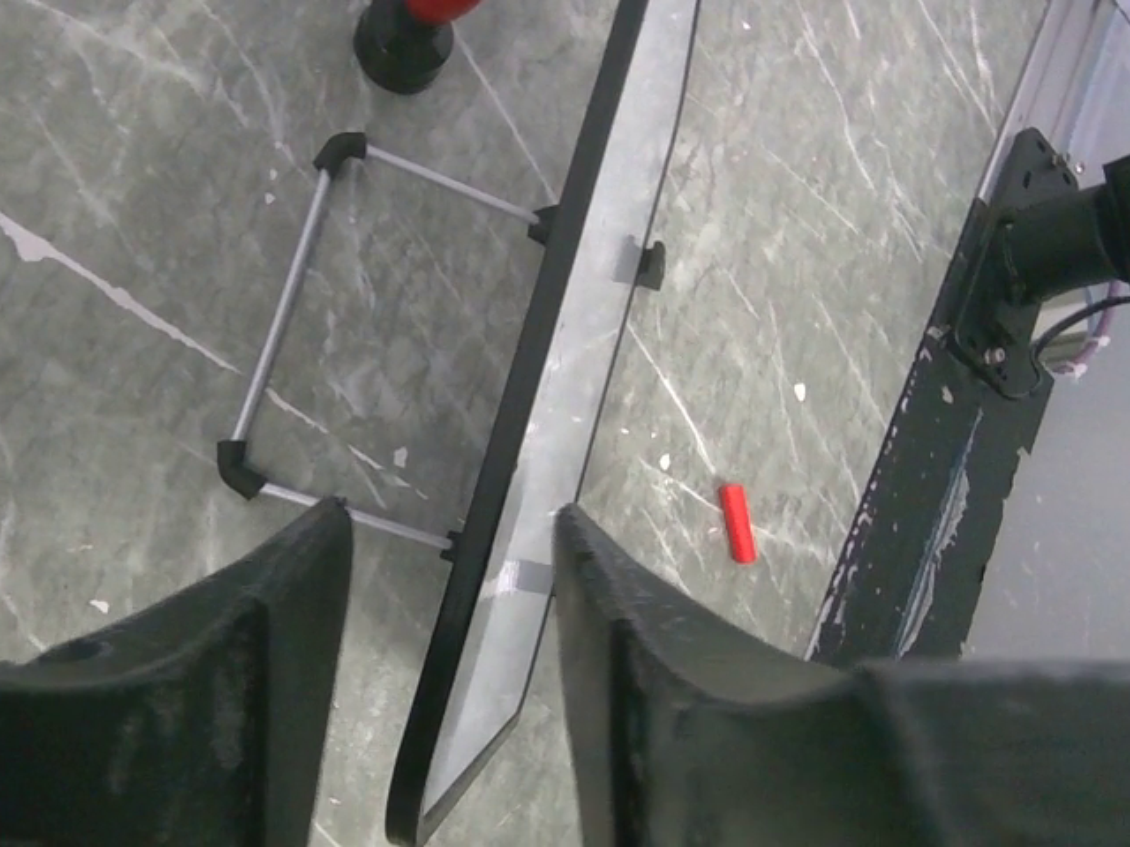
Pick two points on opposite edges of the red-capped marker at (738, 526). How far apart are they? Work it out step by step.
Physical span ~ 4.2 cm
Edge pixels: (730, 486), (746, 564)
Span in pixels = sqrt((746 - 730)**2 + (564 - 486)**2) = 80 px
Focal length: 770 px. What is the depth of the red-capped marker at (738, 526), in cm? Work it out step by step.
Distance = focal length * physical span / span in pixels = 770 * 4.2 / 80 = 40.4 cm
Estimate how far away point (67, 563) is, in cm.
27.4
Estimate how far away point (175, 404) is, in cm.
29.4
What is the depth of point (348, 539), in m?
0.146
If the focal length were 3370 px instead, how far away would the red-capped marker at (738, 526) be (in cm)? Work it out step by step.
Distance = focal length * physical span / span in pixels = 3370 * 4.2 / 80 = 176.9 cm
